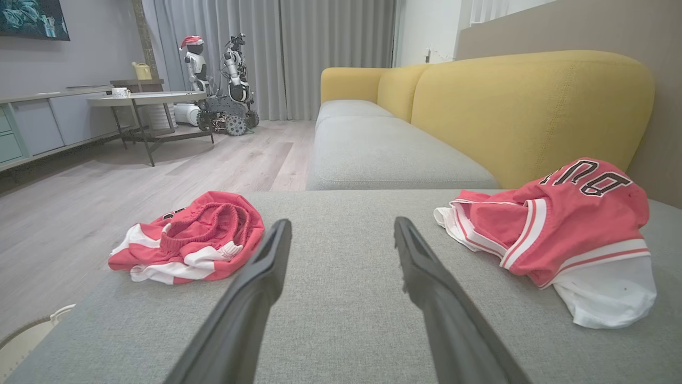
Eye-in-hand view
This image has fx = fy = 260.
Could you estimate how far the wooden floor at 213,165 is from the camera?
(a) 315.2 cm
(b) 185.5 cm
(b) 185.5 cm
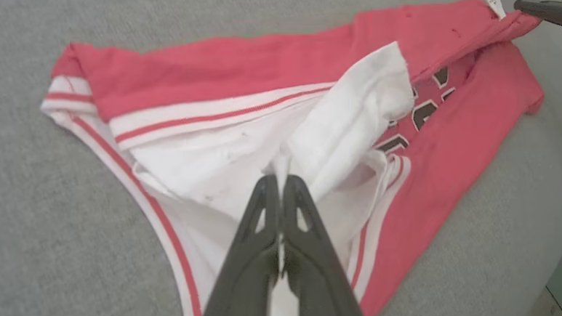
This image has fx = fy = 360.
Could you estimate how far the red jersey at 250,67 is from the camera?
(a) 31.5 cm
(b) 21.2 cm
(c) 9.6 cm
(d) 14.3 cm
(b) 21.2 cm
